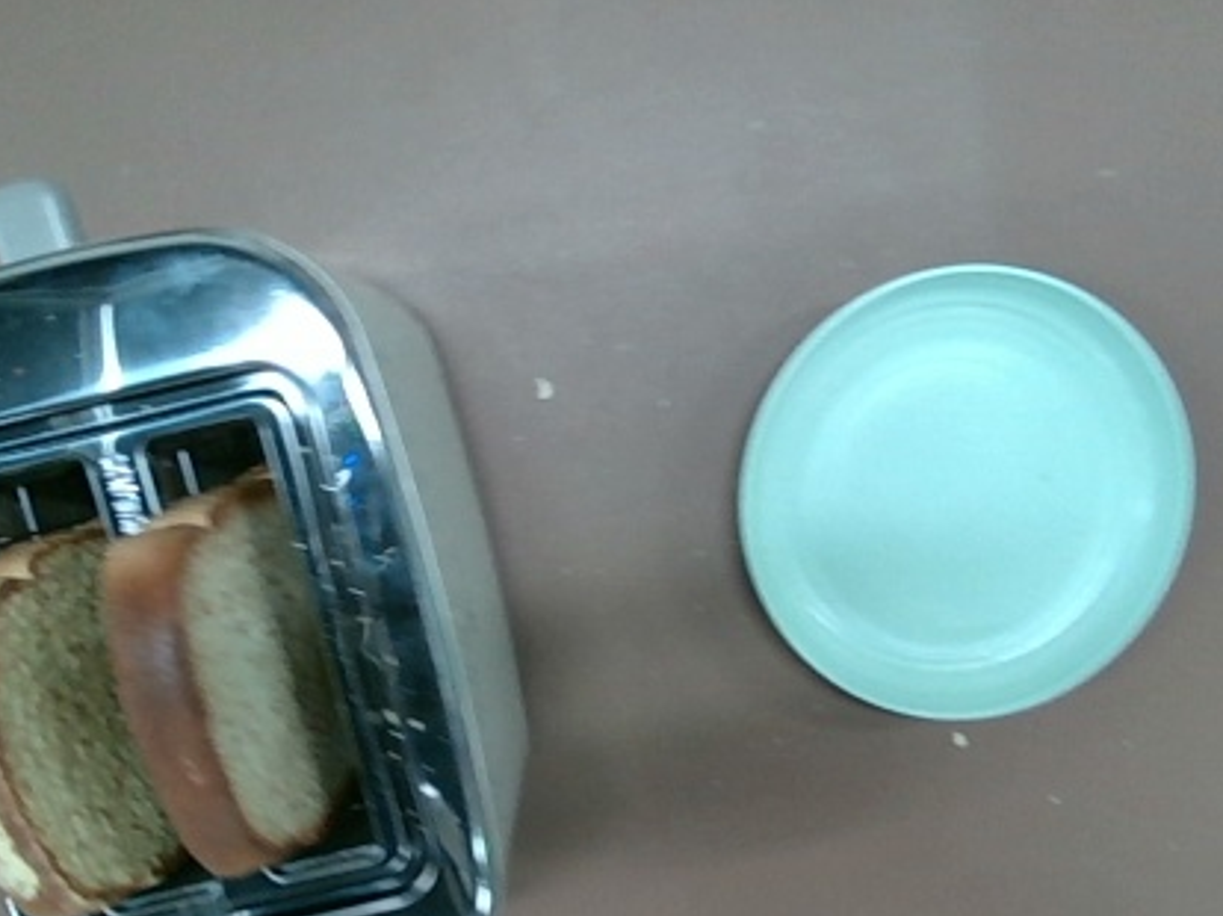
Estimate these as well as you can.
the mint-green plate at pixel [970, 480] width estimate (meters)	0.197
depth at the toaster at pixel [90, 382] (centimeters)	31.8
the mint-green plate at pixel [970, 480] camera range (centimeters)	51.3
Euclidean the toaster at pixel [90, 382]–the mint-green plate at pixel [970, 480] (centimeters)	36.0
